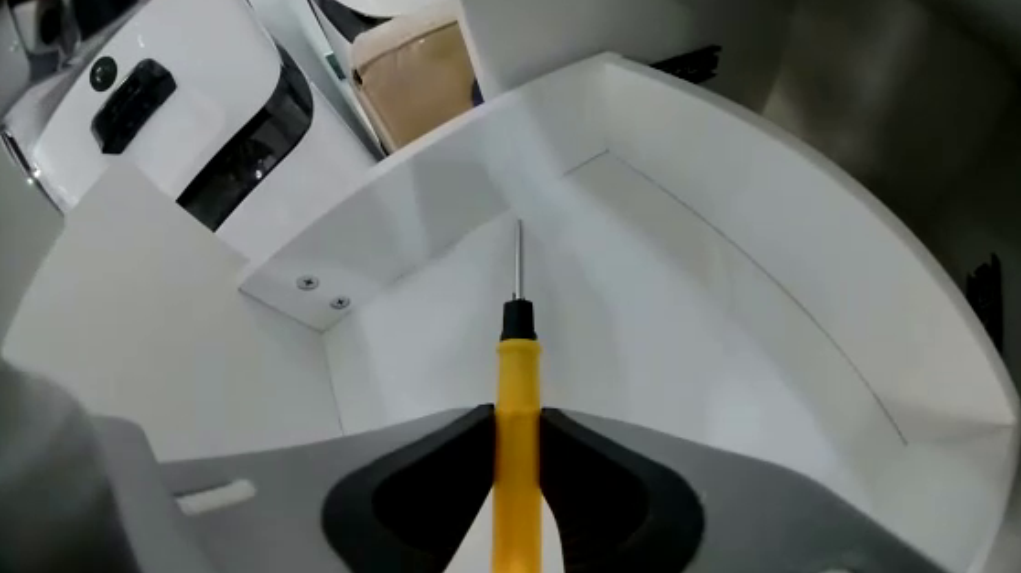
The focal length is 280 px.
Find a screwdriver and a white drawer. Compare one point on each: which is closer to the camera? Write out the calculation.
Screwdriver: pixel (513, 429), depth ≈ 10.2 cm
White drawer: pixel (720, 291), depth ≈ 13.5 cm
Depths: 10.2 < 13.5
Answer: screwdriver
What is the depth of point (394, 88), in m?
0.22
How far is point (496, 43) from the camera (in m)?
0.14
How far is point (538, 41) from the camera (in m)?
0.15
